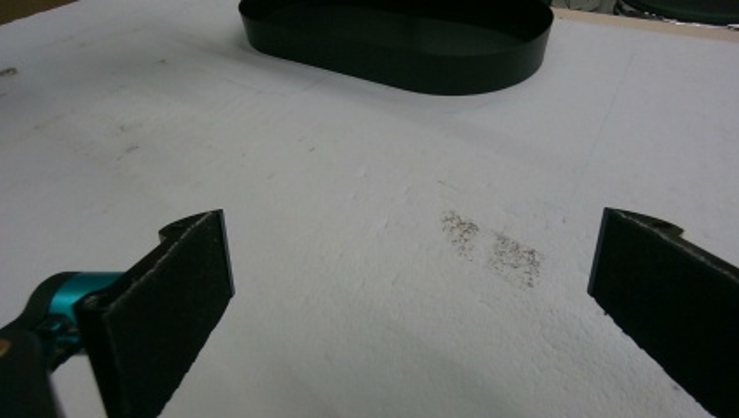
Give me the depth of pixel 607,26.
approx. 33.7 cm
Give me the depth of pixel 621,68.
approx. 28.4 cm
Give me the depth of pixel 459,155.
approx. 22.5 cm
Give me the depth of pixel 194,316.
approx. 7.5 cm
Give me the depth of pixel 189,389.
approx. 14.1 cm
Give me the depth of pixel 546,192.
approx. 19.9 cm
